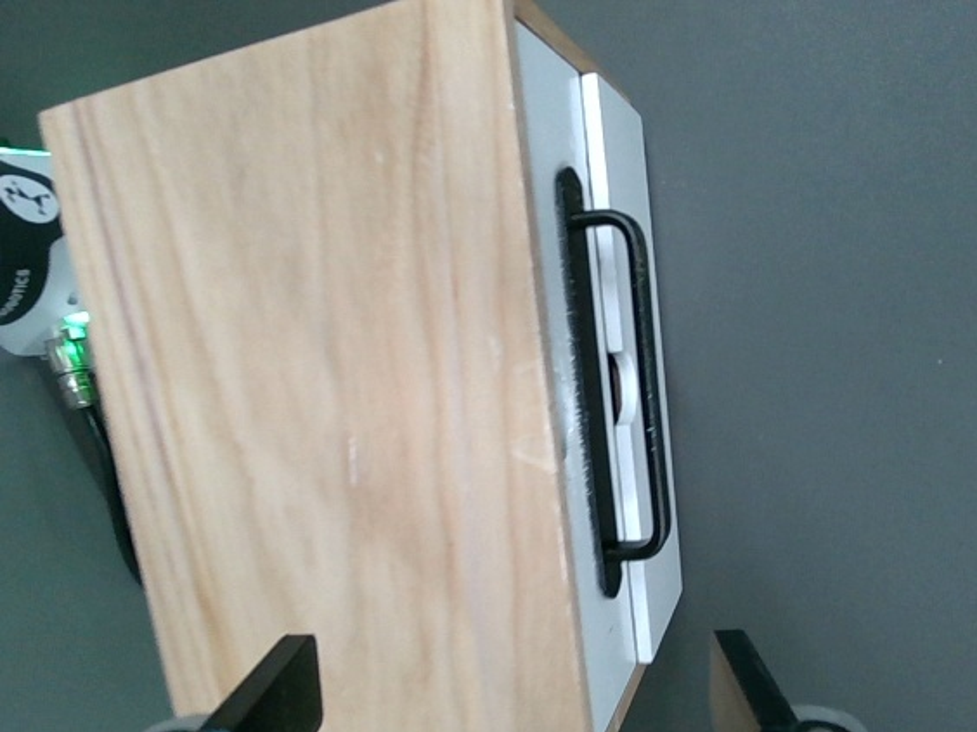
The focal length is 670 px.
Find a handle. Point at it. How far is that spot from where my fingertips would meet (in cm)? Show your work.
Where the fingertips would meet: at (517, 676), depth: about 16.4 cm
Handle: at (617, 552), depth: about 32.8 cm
Forward = object depth - fingertip depth = 32.8 - 16.4 = 16.4 cm
Right of the fingertips: about 3.9 cm
Down from the fingertips: about 0.1 cm
Distance = sqrt(forward^2 + right^2 + down^2) = sqrt(16.4^2 + 3.9^2 + 0.1^2) = 16.9 cm
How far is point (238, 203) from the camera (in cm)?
30.4
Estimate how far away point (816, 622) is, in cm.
46.2
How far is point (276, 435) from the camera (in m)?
0.325
